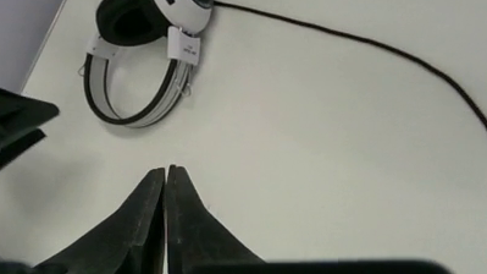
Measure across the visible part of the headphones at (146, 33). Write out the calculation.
Actual size ~ 12.8 cm
Opposite edges: (96, 20), (200, 48)
Apparent size = sqrt((200 - 96)**2 + (48 - 20)**2) = 108 px
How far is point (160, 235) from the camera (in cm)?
9.7
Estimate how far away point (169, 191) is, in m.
0.121
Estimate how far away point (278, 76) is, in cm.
47.8
